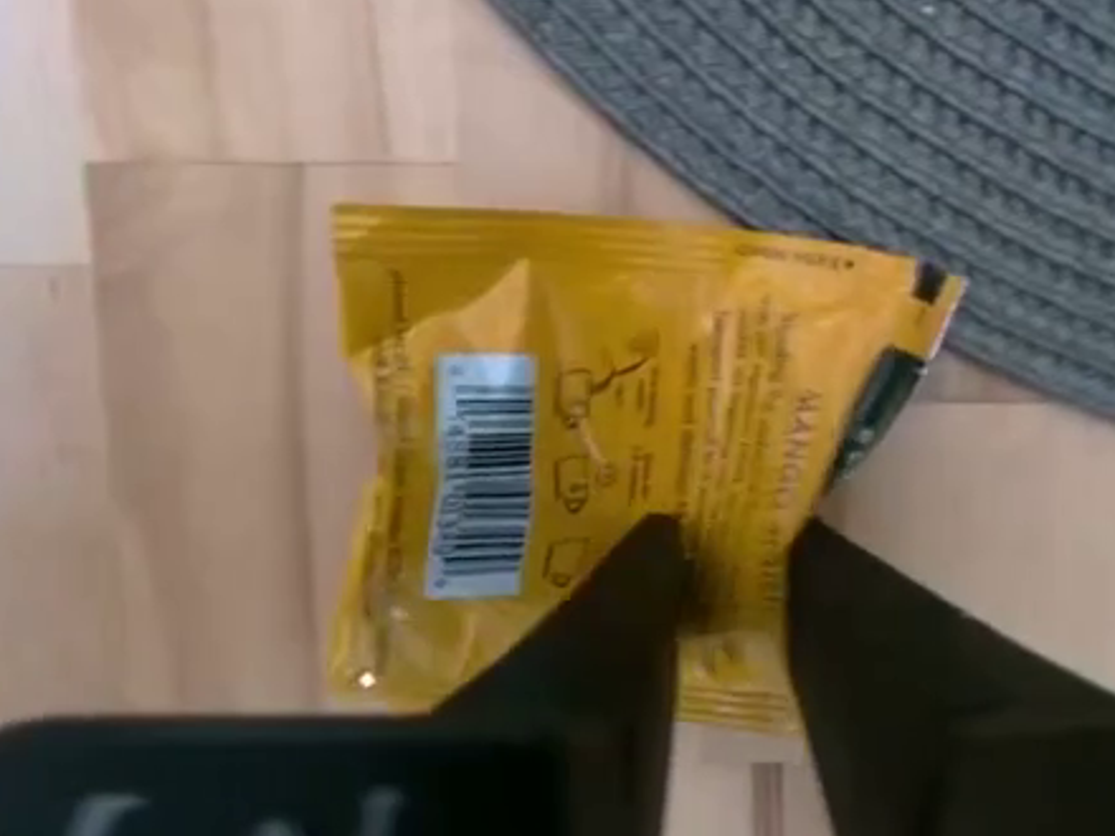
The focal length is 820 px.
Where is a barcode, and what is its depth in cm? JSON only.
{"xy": [485, 381], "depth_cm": 8.5}
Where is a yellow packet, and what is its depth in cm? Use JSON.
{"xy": [614, 366], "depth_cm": 8.5}
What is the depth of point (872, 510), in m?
0.097
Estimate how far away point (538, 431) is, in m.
0.087
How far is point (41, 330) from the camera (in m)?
0.086
